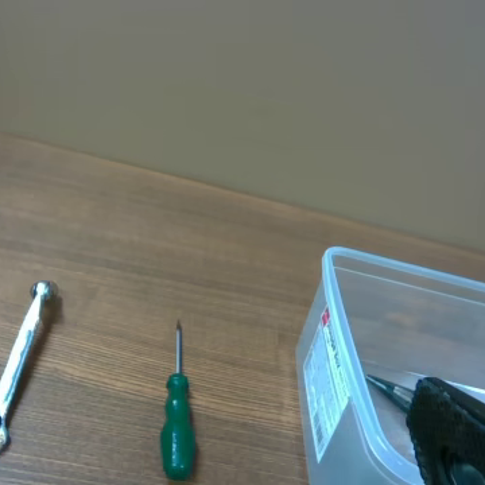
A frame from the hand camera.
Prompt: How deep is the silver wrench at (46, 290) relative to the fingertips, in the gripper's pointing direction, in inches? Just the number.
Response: 8.4

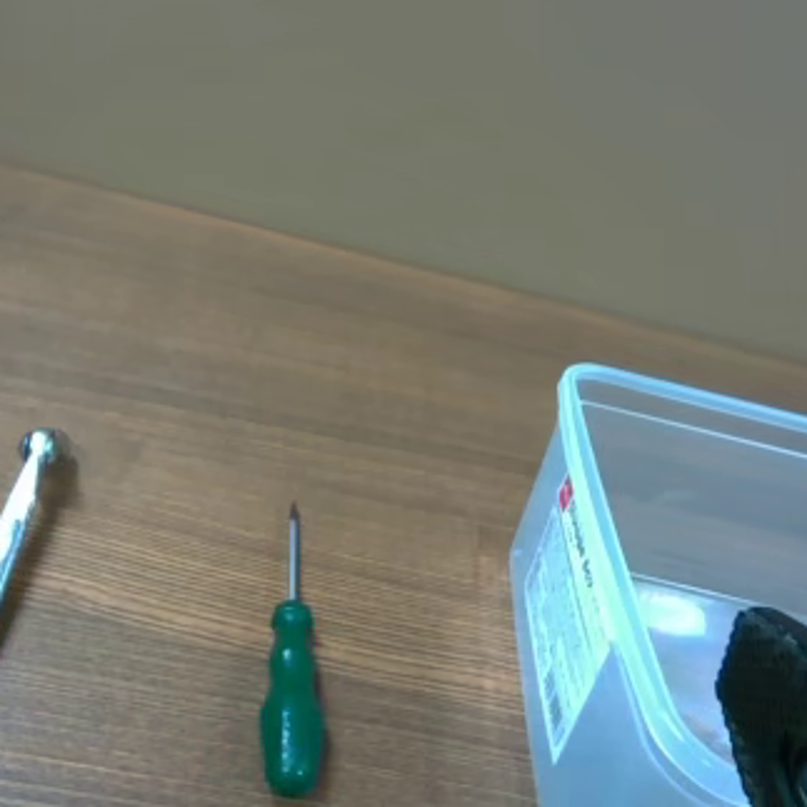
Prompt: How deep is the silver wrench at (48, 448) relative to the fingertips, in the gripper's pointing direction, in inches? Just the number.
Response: 8.4

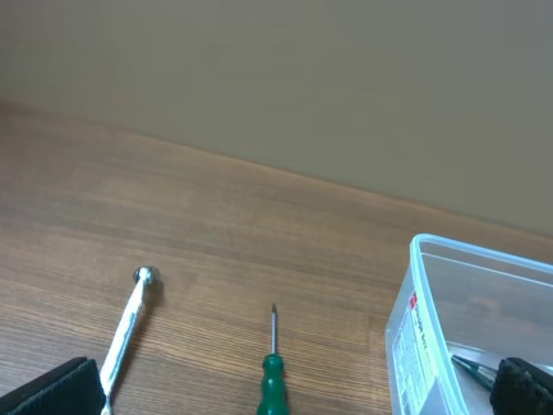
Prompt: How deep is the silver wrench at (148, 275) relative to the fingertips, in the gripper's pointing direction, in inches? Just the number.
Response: 8.5

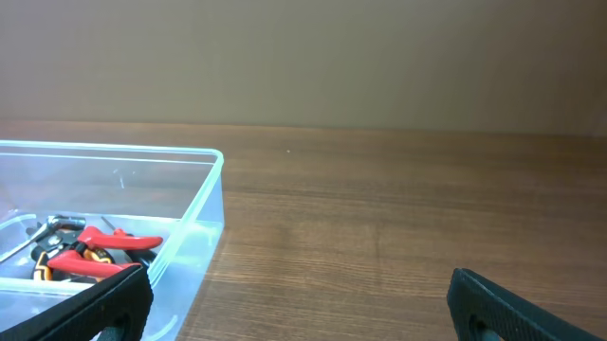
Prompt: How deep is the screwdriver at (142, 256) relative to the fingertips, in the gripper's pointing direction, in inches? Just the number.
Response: 6.4

